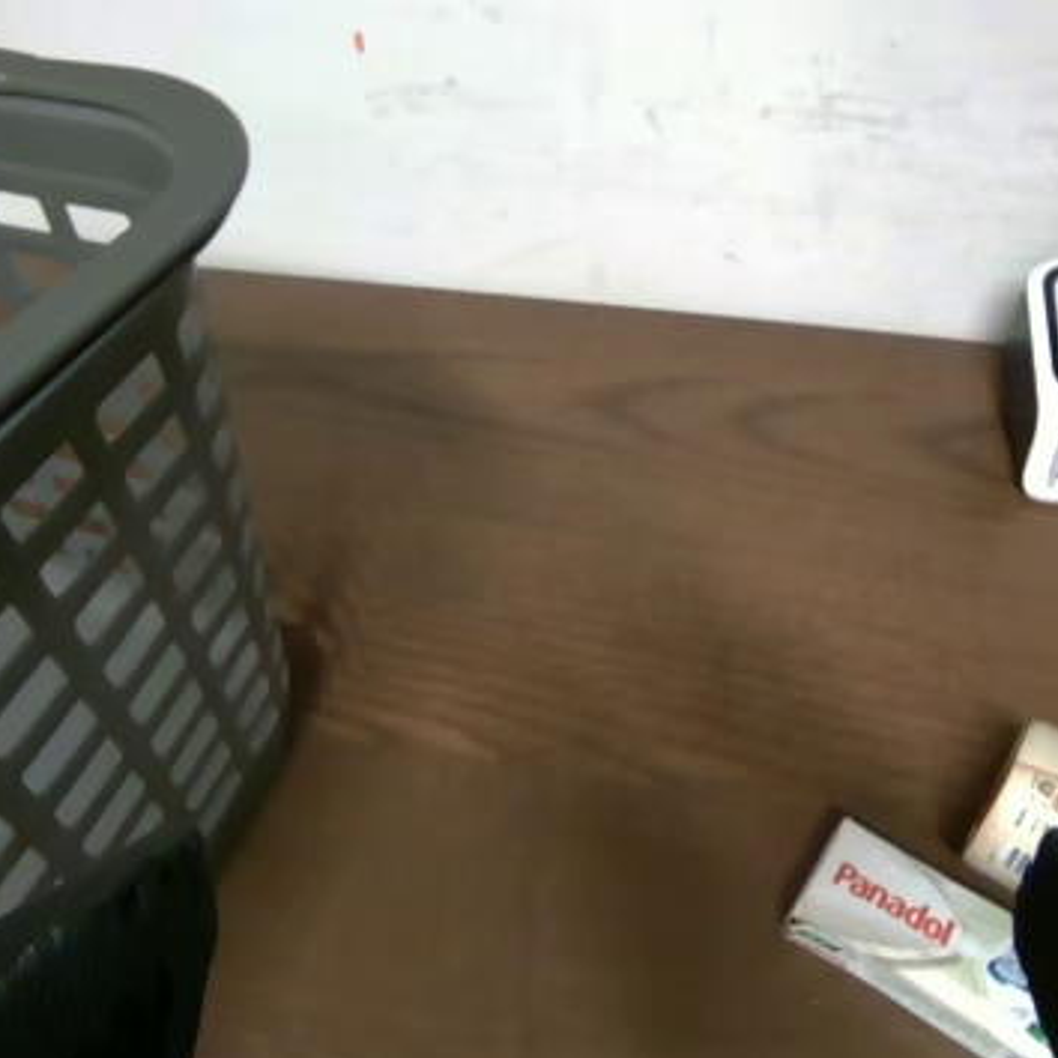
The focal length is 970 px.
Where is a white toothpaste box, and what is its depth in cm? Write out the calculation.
Location: (886, 916)
Edges: (908, 1009), (978, 898)
Apparent size = sqrt((978 - 908)**2 + (1009 - 898)**2) = 131 px
Physical size ~ 5.0 cm
Depth = focal length * physical size / apparent size = 970 * 5.0 / 131 = 37.0 cm
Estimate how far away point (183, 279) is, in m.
0.259
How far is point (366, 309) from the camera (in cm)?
66.2
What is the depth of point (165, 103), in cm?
26.9
